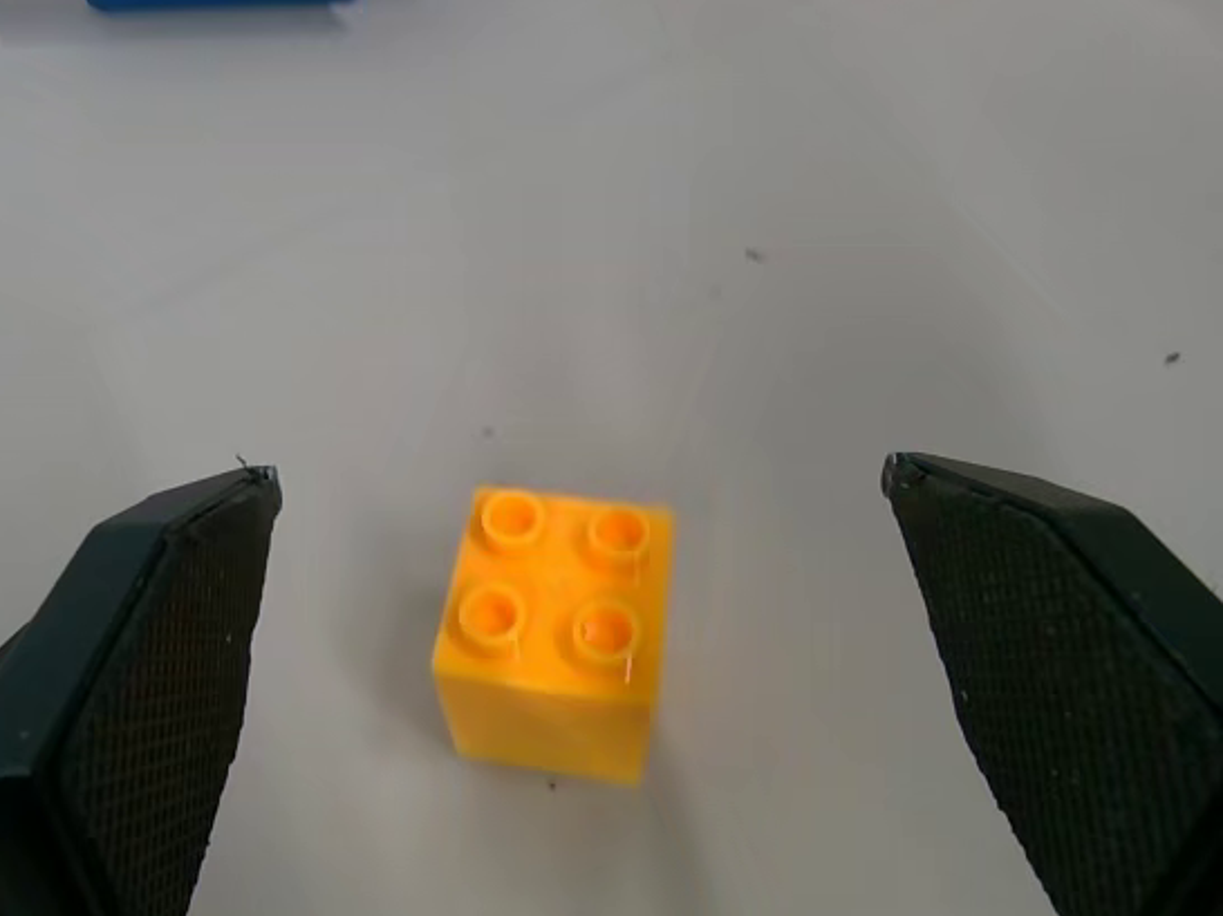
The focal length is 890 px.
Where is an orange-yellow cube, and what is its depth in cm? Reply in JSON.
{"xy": [547, 657], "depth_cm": 12.5}
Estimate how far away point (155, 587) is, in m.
0.068
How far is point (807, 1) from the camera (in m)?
0.287
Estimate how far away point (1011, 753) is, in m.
0.078
